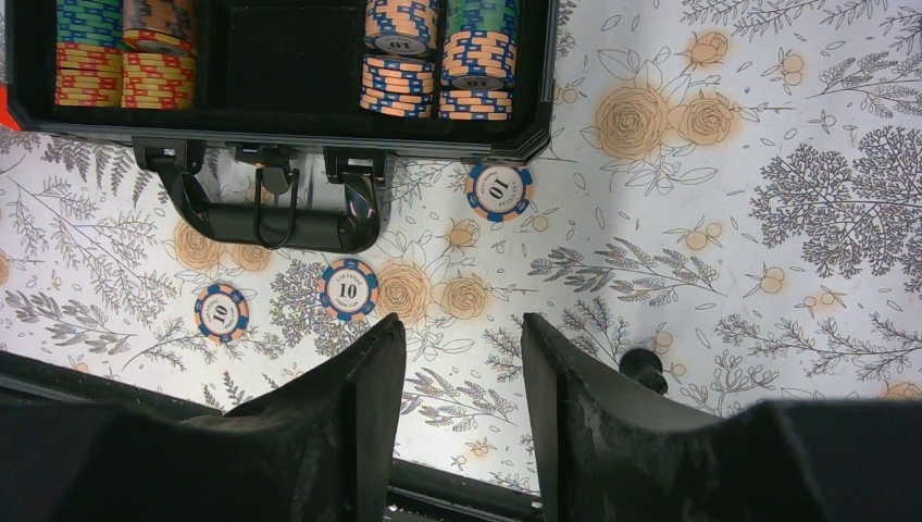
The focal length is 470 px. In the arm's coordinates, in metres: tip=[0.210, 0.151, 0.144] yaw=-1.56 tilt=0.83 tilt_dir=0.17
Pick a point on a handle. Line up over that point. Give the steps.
Handle: at (340, 233)
Where the gripper would land: (506, 283)
Gap right in the image ≈ -0.098 m
Gap up in the image ≈ 0.032 m
Image right, in the arm's axes = (cos(yaw), sin(yaw)) = (cos(-1.56), sin(-1.56)) = (0.011, -1.000)
Image up, in the arm's axes = (-sin(yaw), cos(yaw)) = (1.000, 0.011)
Move = gap right × image right + gap up × image up = -0.098 × (0.011, -1.000) + 0.032 × (1.000, 0.011) = (0.031, 0.098) m
Goal = tip + move = (0.210, 0.151) + (0.031, 0.098) = (0.241, 0.249) m
Distance to move = √(0.031² + 0.098²) = 0.103 m
Lined up before moving (within 0.02 m)? 0.103 ≥ 0.02, so no
